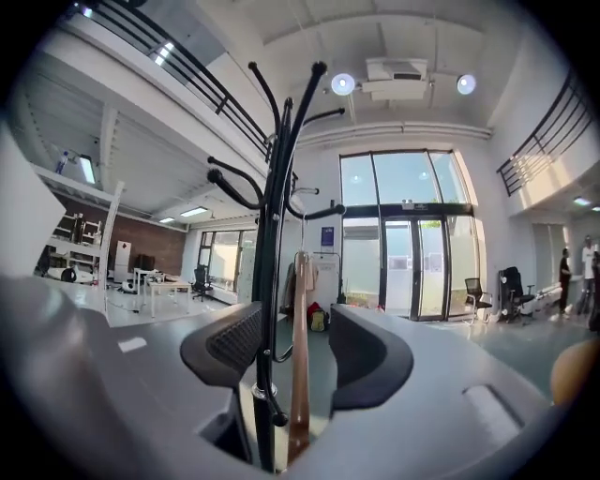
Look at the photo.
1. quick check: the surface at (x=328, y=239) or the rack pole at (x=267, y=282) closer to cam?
rack pole at (x=267, y=282)
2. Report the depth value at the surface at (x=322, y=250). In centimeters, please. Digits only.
311.3
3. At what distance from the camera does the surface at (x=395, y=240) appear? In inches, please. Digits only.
112.1
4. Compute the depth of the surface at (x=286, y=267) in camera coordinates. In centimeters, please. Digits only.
333.7
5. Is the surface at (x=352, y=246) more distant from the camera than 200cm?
yes
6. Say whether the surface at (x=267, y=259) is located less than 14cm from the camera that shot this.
no
